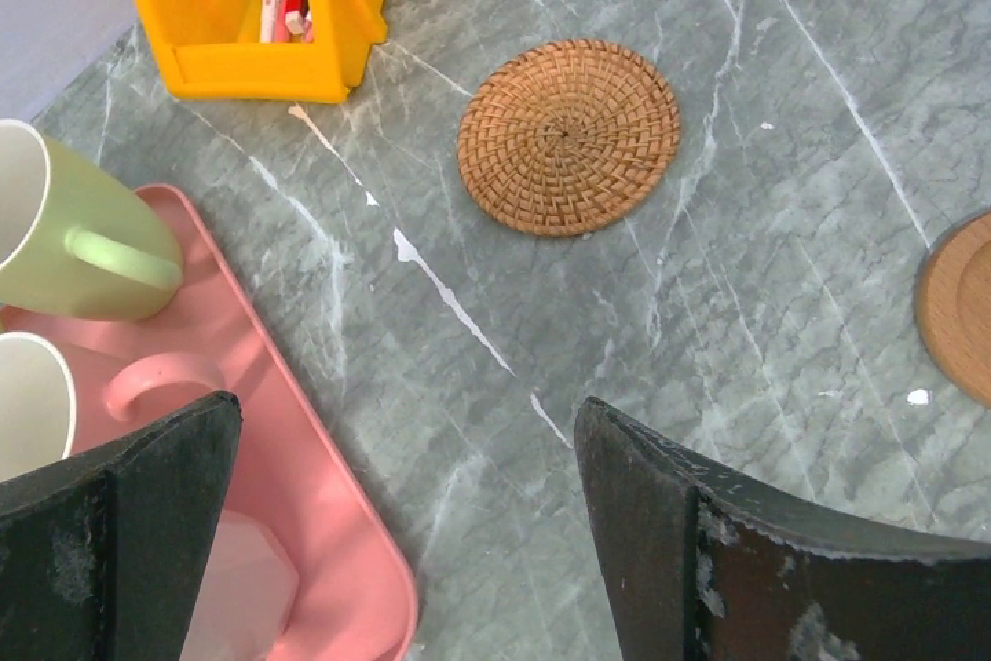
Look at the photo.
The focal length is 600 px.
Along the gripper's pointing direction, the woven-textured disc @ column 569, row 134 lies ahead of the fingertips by 18 cm.
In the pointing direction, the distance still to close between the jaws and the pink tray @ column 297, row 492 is 4 cm.
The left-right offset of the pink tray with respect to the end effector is 6 cm left.
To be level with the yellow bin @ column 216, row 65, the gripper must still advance 24 cm.
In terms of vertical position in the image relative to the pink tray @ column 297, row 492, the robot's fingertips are further up.
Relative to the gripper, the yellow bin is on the left.
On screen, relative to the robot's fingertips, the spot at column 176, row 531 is lower.
